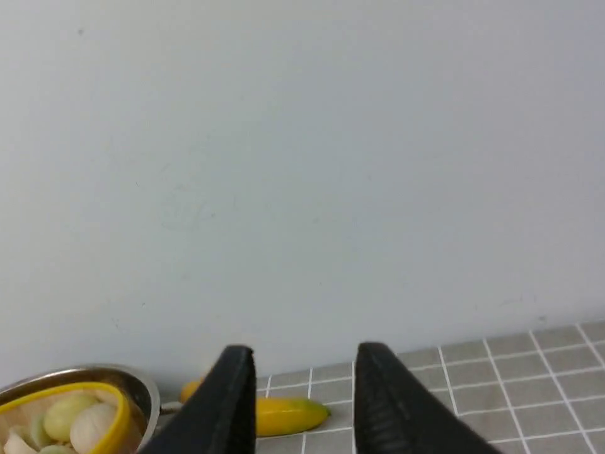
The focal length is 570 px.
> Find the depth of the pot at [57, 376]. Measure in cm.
60.9
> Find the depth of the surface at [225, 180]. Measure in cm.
57.7
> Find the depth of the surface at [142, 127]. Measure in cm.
55.9
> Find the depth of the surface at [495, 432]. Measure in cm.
49.6
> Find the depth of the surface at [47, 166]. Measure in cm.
57.9
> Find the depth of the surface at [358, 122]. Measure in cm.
54.8
